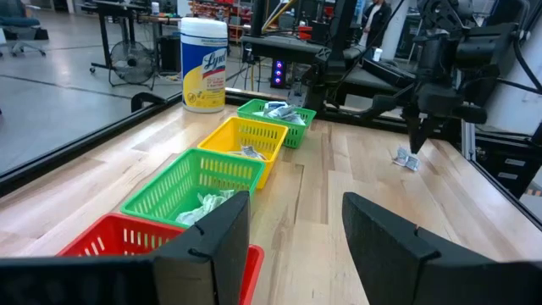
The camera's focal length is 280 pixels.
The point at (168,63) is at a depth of 343 centimeters.
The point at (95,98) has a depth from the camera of 262 centimeters.
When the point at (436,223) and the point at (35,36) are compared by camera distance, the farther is the point at (35,36).
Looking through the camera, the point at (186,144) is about 55 centimeters away.
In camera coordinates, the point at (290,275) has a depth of 31 centimeters.
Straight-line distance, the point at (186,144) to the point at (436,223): 46 centimeters.
